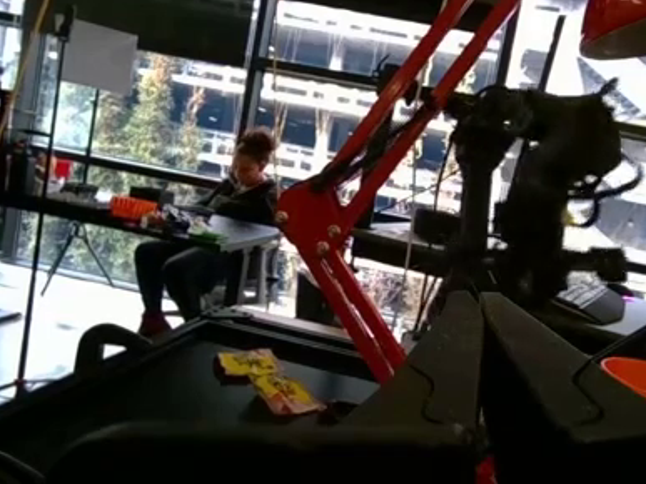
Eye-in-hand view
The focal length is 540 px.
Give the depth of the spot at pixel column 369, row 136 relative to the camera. 0.36 m.
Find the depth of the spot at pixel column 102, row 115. 3.58 m.
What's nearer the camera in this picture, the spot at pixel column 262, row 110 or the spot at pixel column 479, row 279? The spot at pixel column 479, row 279.
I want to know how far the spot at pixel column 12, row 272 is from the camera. 3.47 m.
